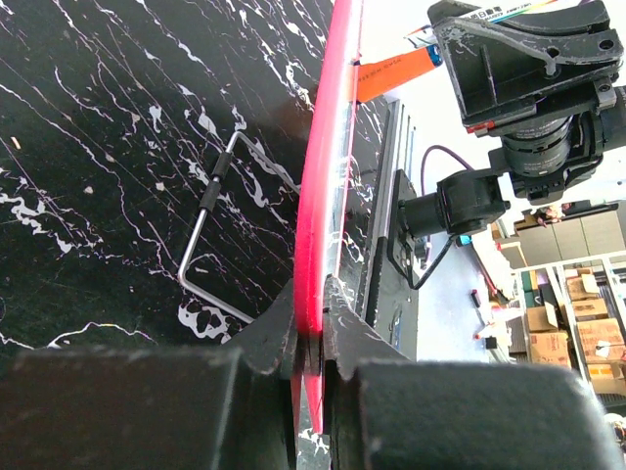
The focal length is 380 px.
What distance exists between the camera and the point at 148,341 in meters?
0.228

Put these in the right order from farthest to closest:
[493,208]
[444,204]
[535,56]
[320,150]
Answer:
1. [444,204]
2. [493,208]
3. [535,56]
4. [320,150]

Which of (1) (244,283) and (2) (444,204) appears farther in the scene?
(2) (444,204)

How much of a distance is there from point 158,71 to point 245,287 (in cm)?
17.6

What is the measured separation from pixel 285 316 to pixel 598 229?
15.352 feet

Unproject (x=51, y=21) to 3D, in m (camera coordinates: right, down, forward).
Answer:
(-0.157, -0.130, 0.226)

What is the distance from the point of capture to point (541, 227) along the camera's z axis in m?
4.072

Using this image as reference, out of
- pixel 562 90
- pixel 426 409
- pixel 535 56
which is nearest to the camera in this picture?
pixel 426 409

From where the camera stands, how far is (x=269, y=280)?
0.331 m

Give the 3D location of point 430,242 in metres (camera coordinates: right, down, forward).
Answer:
(0.217, 0.007, 0.712)

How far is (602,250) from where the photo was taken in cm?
377.9

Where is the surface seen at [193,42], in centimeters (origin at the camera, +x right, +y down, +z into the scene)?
(-10.3, -16.7, 32.2)

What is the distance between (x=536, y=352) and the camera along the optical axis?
3.462 m

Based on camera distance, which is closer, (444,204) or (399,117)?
(444,204)

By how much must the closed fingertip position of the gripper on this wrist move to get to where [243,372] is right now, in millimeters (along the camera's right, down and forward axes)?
(-6, -5, -109)

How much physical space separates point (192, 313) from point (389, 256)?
1.116 ft

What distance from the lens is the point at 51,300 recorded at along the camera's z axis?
191 millimetres

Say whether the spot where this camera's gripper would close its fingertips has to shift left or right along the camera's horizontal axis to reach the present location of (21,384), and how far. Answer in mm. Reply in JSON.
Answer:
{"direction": "left", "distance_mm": 23}

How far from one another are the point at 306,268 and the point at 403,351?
45.6 centimetres

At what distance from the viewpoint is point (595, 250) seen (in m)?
3.807

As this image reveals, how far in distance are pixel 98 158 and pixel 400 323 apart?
0.418m

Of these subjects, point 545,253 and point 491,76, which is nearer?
point 491,76

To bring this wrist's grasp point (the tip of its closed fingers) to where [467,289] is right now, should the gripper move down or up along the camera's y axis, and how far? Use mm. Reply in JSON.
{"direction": "down", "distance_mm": 95}

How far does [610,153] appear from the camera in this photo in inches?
15.37

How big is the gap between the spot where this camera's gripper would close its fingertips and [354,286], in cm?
30.8

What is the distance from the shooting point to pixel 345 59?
4.10 inches

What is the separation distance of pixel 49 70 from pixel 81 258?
111 millimetres
